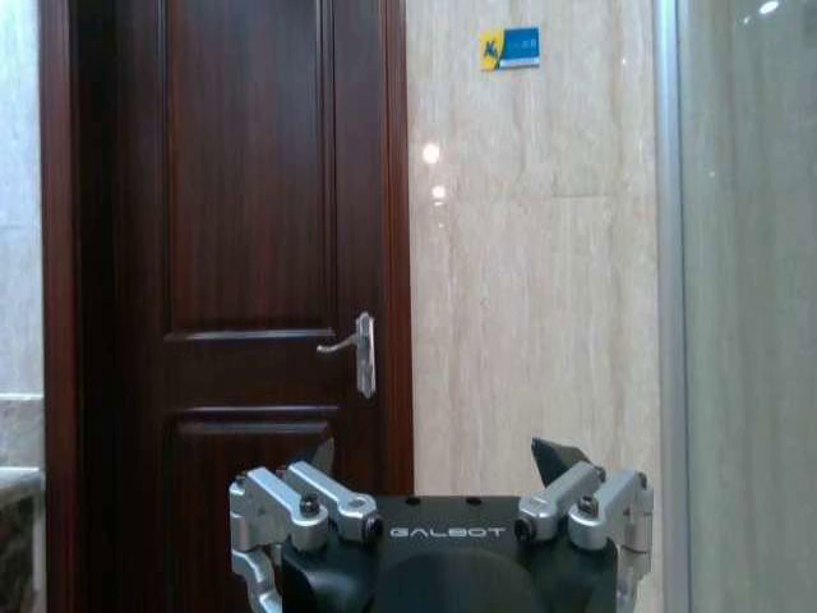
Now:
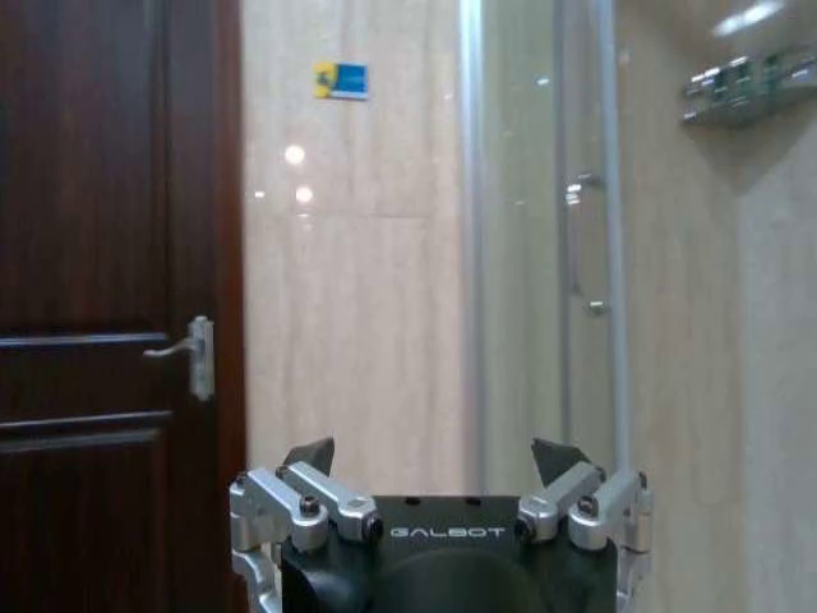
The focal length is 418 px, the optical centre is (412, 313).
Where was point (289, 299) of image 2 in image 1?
[455, 293]
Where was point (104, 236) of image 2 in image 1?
[281, 238]
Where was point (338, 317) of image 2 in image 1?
[509, 312]
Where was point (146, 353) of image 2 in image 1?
[318, 348]
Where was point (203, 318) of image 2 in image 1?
[367, 315]
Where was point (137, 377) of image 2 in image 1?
[309, 372]
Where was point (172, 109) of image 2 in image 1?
[339, 108]
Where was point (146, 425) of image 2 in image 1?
[317, 418]
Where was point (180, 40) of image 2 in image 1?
[345, 39]
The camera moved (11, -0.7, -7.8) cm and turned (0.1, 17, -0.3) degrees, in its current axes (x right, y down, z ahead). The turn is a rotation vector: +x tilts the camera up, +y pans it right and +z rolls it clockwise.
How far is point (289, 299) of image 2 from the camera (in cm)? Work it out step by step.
Match in image 1: (455, 293)
Lens distortion: small
With the camera's turn undone = (455, 293) rotated by (-0.1, -17, 0.3) degrees = (330, 293)
Parallax in x = 330 − 289 = 41 px
Pixels from centre = 330 − 412 = -82 px
Depth = (focal length × move right − pixels from centre × move ahead) / parallax = (418 × 11 − (-82) × (-7.8)) / 41 = (4598 − 639.6) / 41 = 3958.4 / 41 = 96.5 cm
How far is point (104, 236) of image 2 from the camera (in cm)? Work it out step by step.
Match in image 1: (281, 238)
Lens distortion: small, but non-square pixels can throw off triangulation
Depth by eye ≈ 96.0 cm
